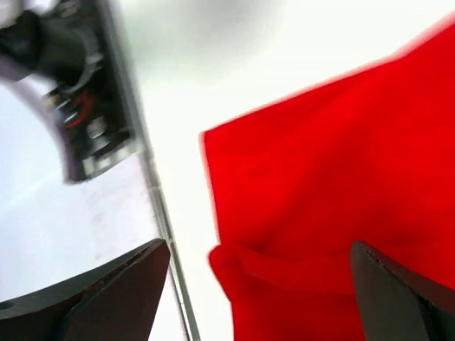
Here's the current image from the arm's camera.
What's the distance from my viewpoint to the red cloth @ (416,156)?
1) 450 millimeters 2) 308 millimeters 3) 658 millimeters 4) 211 millimeters
4
what sideways move puts the gripper in line with the red cloth?
1) left 95 millimeters 2) right 95 millimeters
2
